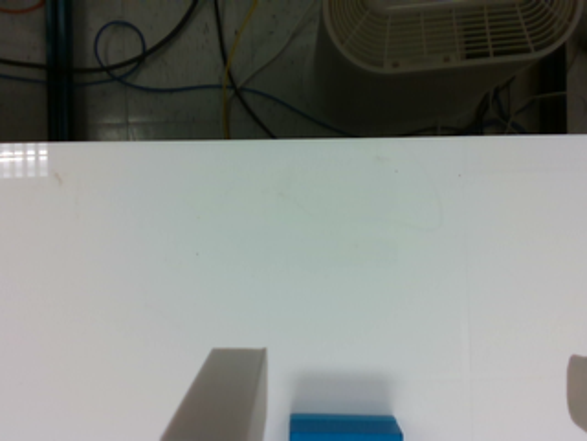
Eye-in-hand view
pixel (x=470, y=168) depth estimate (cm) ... 37
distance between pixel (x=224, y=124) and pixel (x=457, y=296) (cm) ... 104
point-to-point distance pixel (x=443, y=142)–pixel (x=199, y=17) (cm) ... 111
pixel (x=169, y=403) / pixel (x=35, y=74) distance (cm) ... 116
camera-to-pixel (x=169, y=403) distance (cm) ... 37
